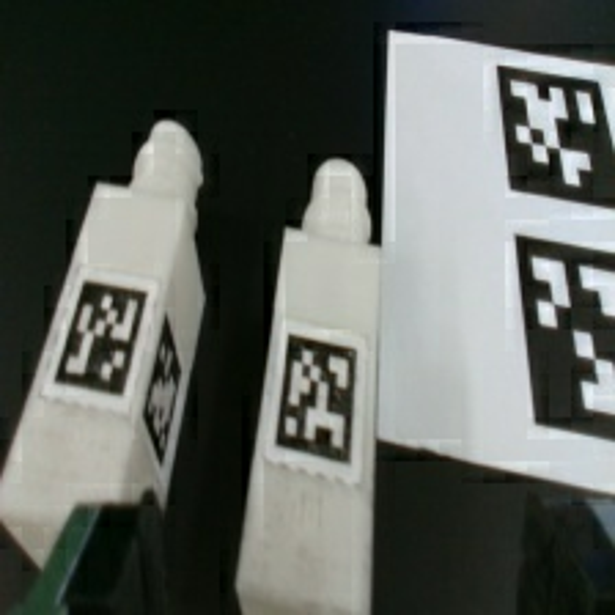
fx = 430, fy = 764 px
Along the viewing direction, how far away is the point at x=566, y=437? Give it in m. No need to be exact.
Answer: Estimated at 0.15 meters.
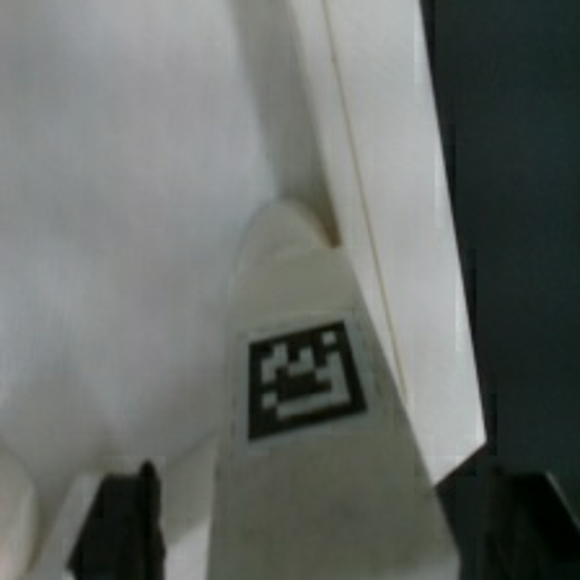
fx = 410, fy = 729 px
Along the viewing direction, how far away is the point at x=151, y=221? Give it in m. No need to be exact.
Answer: Estimated at 0.13 meters.
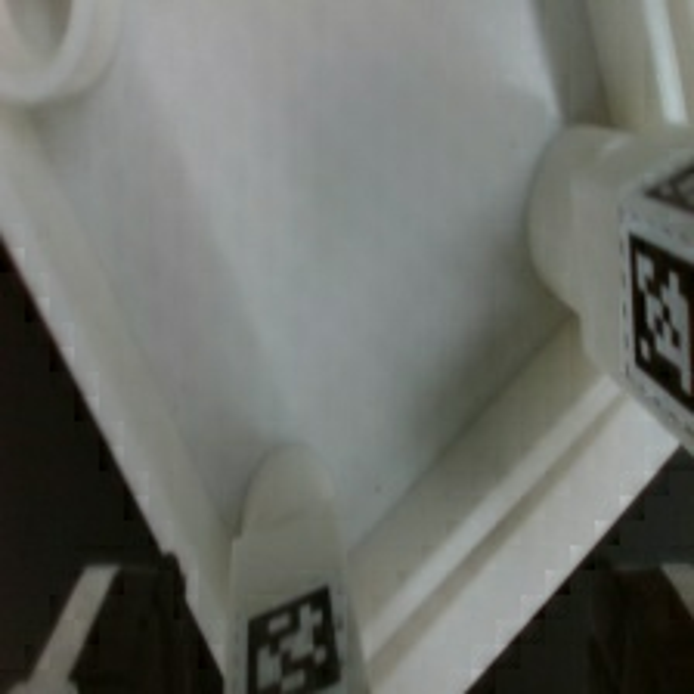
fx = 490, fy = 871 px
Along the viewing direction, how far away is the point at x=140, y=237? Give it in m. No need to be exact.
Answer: Estimated at 0.15 meters.
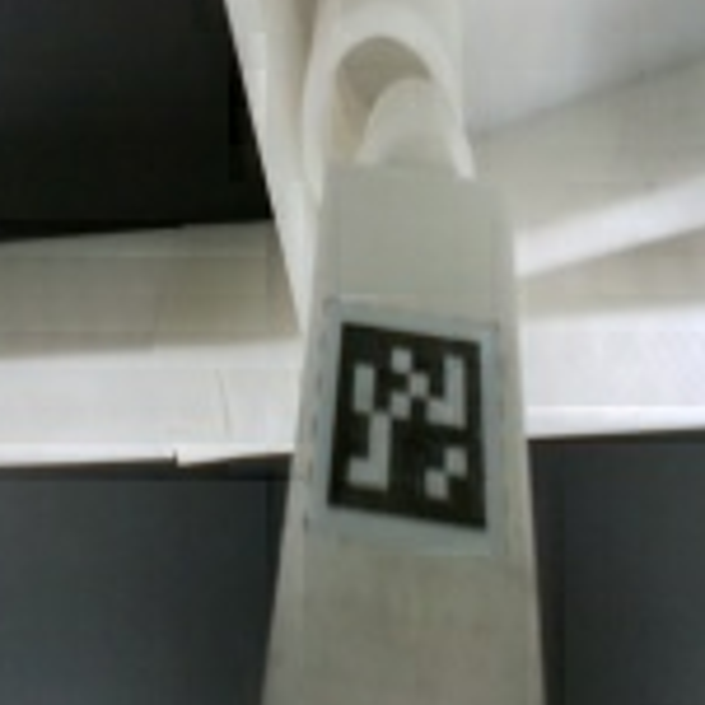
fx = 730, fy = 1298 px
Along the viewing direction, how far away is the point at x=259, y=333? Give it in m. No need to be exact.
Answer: Estimated at 0.18 meters.
